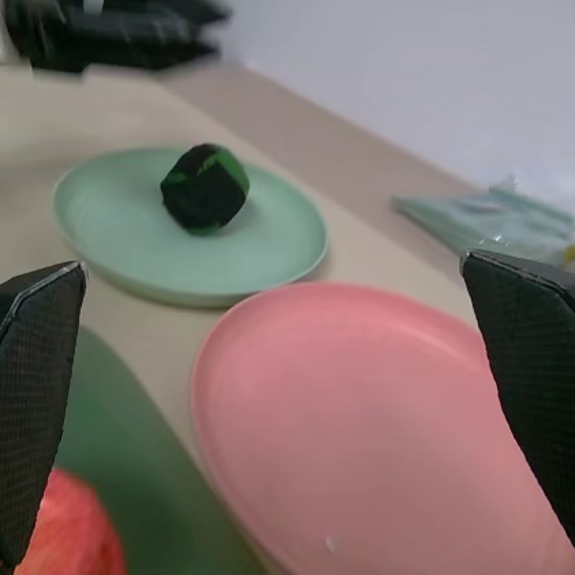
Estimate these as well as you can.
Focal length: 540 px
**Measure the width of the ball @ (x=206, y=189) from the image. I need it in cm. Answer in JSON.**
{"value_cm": 6.2}

